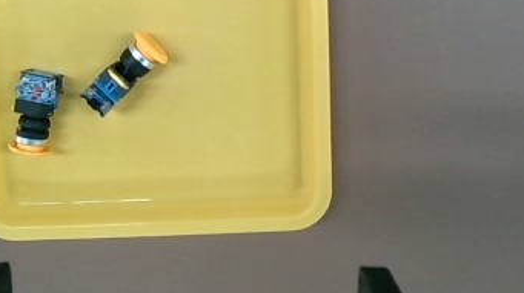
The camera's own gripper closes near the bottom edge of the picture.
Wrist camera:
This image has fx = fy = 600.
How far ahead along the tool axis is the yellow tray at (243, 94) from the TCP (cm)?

39.4

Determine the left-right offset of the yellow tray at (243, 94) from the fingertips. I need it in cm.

2.6 right

